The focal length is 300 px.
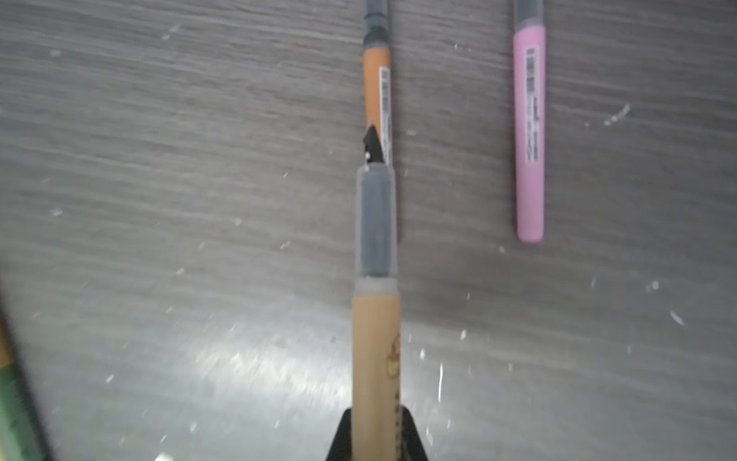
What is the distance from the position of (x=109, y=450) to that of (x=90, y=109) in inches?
6.50

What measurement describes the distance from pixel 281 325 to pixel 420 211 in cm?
8.5

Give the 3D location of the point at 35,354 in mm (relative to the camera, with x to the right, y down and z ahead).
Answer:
(-176, 62, 162)

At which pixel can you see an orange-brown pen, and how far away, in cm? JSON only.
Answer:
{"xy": [378, 86], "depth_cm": 13.0}

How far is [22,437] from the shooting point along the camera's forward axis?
155 millimetres

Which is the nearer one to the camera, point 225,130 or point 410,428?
point 410,428

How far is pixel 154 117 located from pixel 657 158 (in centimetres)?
22.7

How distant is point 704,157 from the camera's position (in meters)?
0.128

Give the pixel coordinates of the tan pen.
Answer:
(377, 351)

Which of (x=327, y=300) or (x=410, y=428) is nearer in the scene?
(x=410, y=428)

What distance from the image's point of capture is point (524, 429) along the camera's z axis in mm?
140

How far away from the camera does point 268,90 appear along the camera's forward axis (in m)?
0.144

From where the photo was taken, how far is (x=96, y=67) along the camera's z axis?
0.151 m

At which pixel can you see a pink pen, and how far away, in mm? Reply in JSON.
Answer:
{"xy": [529, 134], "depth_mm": 127}

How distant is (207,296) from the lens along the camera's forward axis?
15.2 centimetres

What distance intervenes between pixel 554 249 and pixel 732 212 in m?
0.075

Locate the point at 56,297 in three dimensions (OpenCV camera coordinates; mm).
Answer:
(-160, 33, 159)

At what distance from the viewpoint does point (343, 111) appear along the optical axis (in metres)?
0.141

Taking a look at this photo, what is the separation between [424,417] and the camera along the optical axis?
144mm
